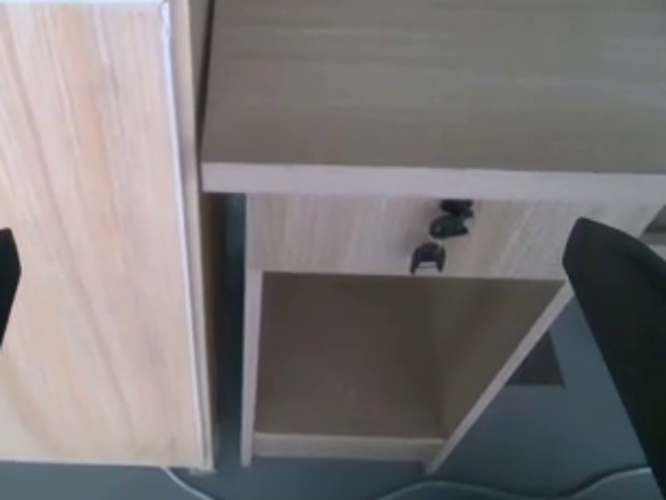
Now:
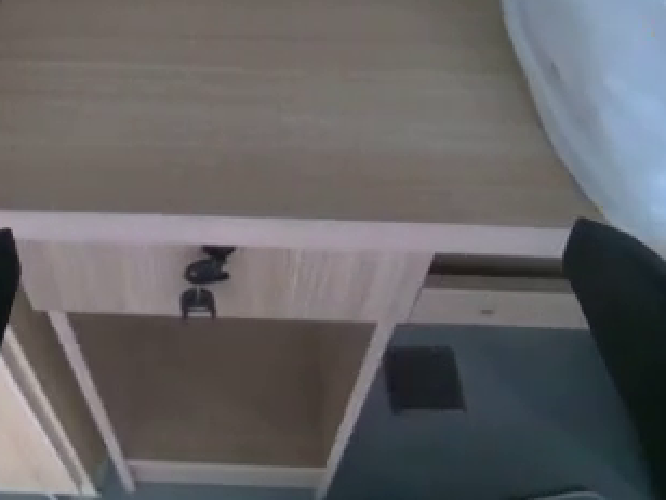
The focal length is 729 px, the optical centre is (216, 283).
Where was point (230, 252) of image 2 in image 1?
[469, 206]
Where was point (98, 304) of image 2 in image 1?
[312, 262]
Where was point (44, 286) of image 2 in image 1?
[267, 246]
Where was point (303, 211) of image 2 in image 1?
[562, 165]
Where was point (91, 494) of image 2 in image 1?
[209, 468]
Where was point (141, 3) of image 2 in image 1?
out of view
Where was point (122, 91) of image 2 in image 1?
[359, 55]
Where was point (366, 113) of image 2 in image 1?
[597, 75]
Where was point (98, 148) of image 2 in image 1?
[350, 107]
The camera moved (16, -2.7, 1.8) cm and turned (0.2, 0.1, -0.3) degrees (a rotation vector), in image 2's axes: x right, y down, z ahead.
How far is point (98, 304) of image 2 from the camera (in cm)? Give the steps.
In image 1: (312, 262)
Lens distortion: small
With the camera's turn undone = (312, 262) rotated by (-0.2, -0.1, 0.3) degrees = (311, 265)
Disparity in x = 311 - 98 = 213 px
Pixels from centre = 311 - 216 = 95 px
Depth = (focal length * move right - pixels from centre * move ahead) / disparity = (729 * 16 - 95 * 1.8) / 213 = (11664 - 171) / 213 = 11493 / 213 = 54.0 cm
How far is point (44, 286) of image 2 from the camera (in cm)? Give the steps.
In image 1: (267, 246)
Lens distortion: small
With the camera's turn undone = (267, 246) rotated by (-0.2, -0.1, 0.3) degrees = (266, 249)
Disparity in x = 266 - 44 = 222 px
Pixels from centre = 266 - 216 = 50 px
Depth = (focal length * move right - pixels from centre * move ahead) / disparity = (729 * 16 - 50 * 1.8) / 222 = (11664 - 90) / 222 = 11574 / 222 = 52.1 cm
